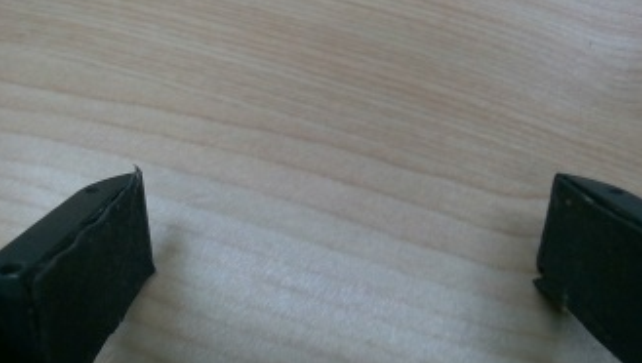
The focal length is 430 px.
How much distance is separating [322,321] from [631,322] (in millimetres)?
55

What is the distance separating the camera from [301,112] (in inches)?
4.56

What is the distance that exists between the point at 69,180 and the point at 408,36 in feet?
0.340

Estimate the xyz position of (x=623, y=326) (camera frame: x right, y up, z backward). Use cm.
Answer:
(4.8, -2.3, -7.0)

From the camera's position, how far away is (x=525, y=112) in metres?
0.118

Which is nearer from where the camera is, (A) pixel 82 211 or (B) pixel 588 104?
(A) pixel 82 211

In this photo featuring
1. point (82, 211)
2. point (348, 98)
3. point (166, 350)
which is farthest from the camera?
point (348, 98)

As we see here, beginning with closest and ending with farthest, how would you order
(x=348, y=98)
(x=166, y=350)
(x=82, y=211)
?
(x=82, y=211), (x=166, y=350), (x=348, y=98)

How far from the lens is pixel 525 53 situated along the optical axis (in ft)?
0.417

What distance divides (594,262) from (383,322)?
0.138ft

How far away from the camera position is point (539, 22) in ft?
0.435

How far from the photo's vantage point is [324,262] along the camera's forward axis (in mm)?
99

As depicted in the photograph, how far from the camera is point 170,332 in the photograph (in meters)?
0.091

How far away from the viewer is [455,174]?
10.9 cm

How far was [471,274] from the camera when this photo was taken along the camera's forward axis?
0.324ft

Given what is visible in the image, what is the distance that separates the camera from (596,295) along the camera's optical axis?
0.074m

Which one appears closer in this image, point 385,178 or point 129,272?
point 129,272

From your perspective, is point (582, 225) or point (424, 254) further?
point (424, 254)

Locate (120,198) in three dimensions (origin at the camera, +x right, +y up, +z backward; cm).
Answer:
(-3.5, -0.3, -7.4)

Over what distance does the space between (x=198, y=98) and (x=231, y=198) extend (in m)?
0.032

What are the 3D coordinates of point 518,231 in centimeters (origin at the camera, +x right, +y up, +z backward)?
(4.7, -1.2, -10.3)

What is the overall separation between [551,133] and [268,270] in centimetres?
8.3

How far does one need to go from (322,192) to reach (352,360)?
39 mm
